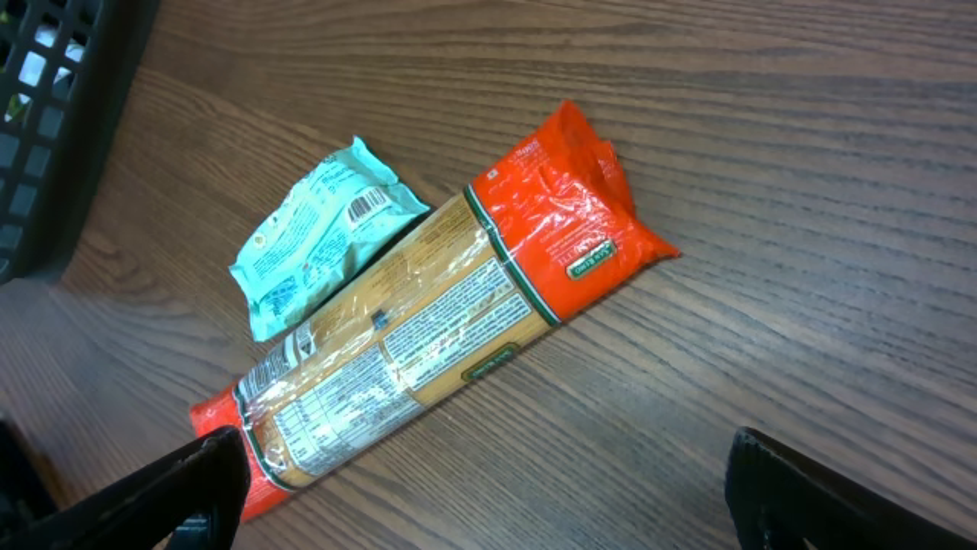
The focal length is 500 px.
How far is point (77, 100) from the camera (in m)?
0.449
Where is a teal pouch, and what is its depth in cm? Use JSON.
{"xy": [347, 208], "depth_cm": 29.3}
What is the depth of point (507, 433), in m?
0.254
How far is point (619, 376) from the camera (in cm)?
23.5
